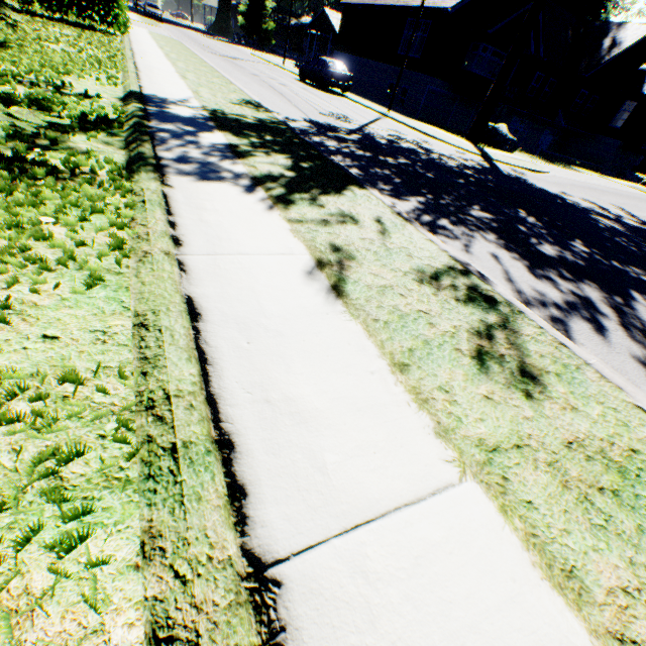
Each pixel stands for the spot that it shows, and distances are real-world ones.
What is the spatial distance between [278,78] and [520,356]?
2339 cm

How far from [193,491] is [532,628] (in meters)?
1.43

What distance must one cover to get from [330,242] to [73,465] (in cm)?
278

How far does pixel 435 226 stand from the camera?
513 centimetres

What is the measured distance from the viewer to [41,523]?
3.95ft

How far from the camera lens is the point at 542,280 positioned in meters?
4.46

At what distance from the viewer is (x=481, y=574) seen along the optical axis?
135 centimetres

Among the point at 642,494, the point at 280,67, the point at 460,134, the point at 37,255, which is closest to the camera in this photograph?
the point at 642,494

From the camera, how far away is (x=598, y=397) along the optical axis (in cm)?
250

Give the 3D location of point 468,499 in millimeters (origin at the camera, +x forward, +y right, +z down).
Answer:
(1594, 720, 869)

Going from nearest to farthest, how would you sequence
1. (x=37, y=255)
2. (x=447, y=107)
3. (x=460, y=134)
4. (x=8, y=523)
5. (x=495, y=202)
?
(x=8, y=523)
(x=37, y=255)
(x=495, y=202)
(x=460, y=134)
(x=447, y=107)

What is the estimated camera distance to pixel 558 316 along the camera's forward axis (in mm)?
3711

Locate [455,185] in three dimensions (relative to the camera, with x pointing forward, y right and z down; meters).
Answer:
(7.98, 3.28, -3.41)

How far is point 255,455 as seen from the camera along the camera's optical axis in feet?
4.91

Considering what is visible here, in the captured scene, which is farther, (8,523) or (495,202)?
(495,202)

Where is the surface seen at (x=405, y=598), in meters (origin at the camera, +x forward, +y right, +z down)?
(1.22, 0.31, 1.04)

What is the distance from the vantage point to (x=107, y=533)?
1229 millimetres

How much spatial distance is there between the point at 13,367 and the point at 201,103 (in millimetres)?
8025

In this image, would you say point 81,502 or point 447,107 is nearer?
point 81,502

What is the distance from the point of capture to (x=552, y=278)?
15.2 ft

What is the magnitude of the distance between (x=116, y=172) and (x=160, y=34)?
27.6 metres

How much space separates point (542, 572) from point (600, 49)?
4252 centimetres
